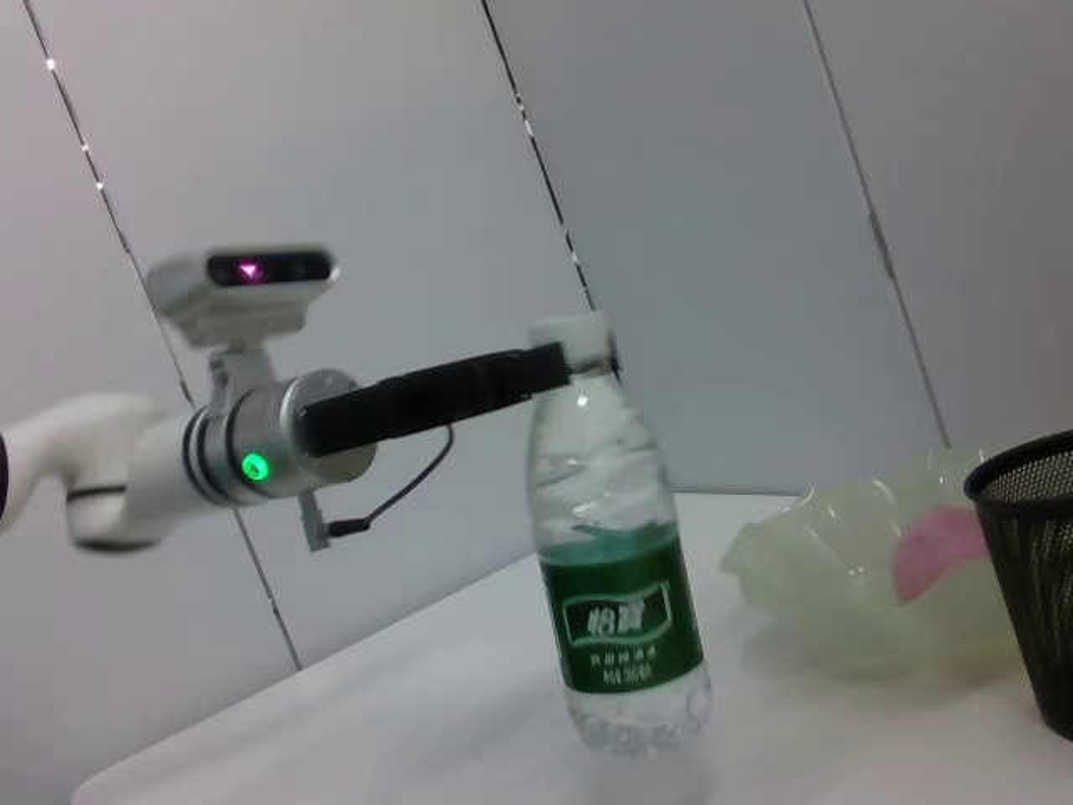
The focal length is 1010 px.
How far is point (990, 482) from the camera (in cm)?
44.3
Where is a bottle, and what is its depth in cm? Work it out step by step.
Pixel: (601, 502)
Edges: (564, 318), (650, 753)
Size in the image = √((650 - 564)² + (753 - 318)²) = 443 px
True size ≈ 18.6 cm
Distance from the camera = focal length × true size / size in the image = 1010 × 18.6 / 443 = 42.4 cm
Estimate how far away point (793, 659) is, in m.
0.579
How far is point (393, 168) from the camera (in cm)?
96.8
